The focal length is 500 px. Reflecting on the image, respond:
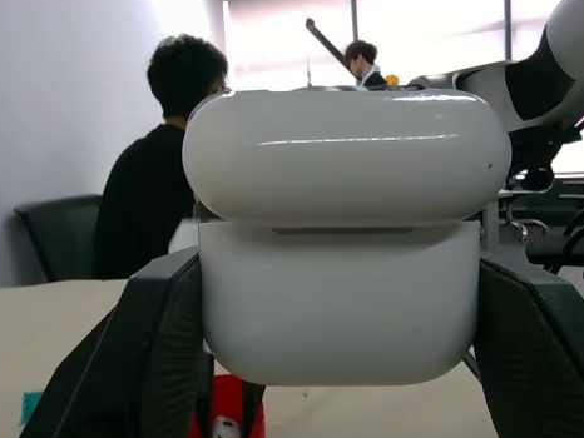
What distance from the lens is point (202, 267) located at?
0.090 metres

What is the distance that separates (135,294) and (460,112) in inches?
2.27

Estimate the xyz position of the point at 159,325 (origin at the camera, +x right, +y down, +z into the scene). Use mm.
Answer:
(-18, 15, 69)

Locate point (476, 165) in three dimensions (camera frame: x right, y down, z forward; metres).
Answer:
(0.028, -0.008, 0.075)

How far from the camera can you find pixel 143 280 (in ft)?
0.259

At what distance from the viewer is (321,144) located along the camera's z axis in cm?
7.5

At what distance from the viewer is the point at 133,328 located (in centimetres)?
6.8

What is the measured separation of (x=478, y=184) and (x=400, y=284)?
0.021 meters

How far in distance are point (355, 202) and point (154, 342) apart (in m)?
0.036

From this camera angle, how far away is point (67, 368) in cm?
6.5

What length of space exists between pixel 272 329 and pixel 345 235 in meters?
0.020

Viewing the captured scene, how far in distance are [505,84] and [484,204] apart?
0.288 m

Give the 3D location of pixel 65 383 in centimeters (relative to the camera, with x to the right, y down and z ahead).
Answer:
(-2.9, 2.1, 6.3)

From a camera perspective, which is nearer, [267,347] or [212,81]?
[267,347]

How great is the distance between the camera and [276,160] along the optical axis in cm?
7.5

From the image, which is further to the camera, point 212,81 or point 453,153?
point 212,81

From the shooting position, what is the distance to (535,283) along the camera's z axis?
7.5cm

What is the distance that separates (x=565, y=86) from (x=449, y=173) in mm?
283

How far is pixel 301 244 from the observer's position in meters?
0.084

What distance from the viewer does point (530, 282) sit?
7.5 cm
